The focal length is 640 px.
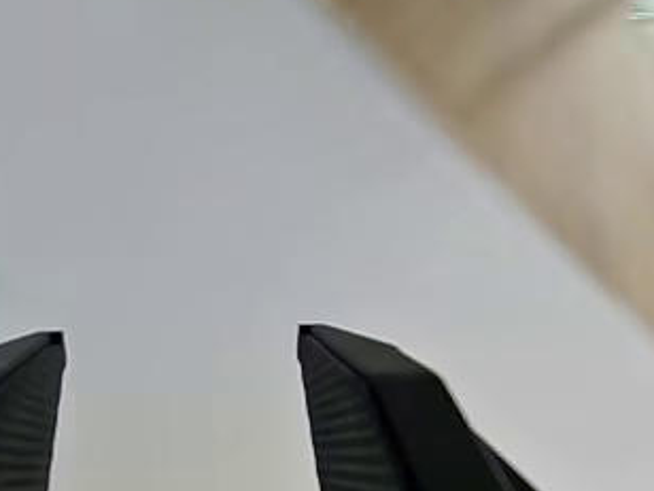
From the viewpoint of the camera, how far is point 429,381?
0.08m

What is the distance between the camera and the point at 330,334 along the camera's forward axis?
0.10m

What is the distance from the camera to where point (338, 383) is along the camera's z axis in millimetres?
83

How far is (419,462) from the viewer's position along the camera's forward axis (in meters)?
0.07
